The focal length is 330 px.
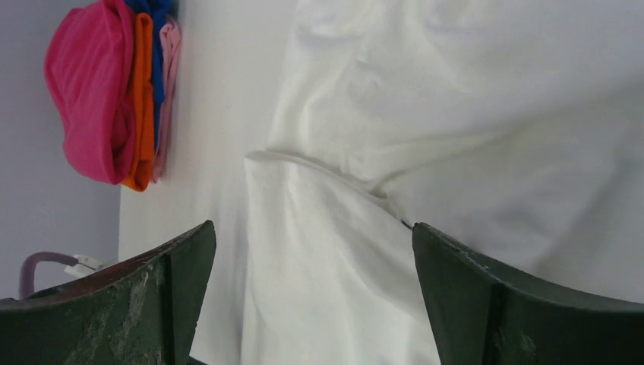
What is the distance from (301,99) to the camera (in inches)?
9.74

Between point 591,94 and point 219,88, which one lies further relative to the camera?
point 219,88

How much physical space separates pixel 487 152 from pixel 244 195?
0.214m

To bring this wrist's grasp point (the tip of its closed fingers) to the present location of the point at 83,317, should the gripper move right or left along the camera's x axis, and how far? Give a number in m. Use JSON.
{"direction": "left", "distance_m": 0.044}

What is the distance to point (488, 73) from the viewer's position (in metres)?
0.154

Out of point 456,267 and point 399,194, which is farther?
point 399,194

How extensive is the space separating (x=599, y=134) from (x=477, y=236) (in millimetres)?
64

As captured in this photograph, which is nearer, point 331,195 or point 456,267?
point 456,267

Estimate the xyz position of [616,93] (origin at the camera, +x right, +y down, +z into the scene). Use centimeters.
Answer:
(11.1, -3.4, 12.3)

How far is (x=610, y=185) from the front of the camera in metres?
0.124

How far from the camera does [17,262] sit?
563mm

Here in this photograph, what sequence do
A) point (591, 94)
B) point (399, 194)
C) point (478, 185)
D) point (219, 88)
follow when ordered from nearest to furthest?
point (591, 94) → point (478, 185) → point (399, 194) → point (219, 88)

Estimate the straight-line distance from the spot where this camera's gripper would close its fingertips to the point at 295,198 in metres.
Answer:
0.106

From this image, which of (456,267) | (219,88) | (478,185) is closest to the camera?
(456,267)

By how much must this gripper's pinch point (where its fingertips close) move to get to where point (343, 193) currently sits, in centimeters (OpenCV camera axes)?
(1.8, -1.5, 7.0)

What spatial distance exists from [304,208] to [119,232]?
51.8cm

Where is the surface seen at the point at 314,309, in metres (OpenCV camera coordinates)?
(-0.006, 0.092, 0.240)

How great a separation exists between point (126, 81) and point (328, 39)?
0.884 feet

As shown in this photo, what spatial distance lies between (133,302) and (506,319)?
9.1 cm

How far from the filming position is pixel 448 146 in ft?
0.552

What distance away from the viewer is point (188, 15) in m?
0.386

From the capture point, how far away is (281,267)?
0.267m

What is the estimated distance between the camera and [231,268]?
32.3 cm

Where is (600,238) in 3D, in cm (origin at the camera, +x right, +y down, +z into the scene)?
(10.8, 2.1, 12.6)

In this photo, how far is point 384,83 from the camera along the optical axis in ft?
0.639

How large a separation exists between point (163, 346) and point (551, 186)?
6.21 inches

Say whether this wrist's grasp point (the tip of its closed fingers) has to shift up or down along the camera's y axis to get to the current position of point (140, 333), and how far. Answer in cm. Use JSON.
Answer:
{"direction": "down", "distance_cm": 1.9}
